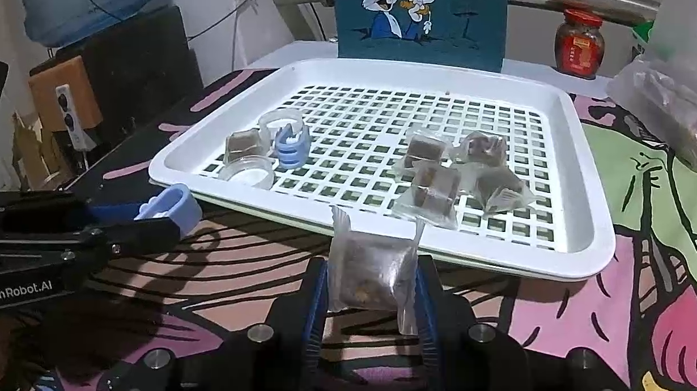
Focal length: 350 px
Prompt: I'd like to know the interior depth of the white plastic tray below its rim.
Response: 2.7 centimeters

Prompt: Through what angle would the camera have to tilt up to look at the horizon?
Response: 39°

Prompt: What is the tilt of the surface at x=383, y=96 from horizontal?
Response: 2°

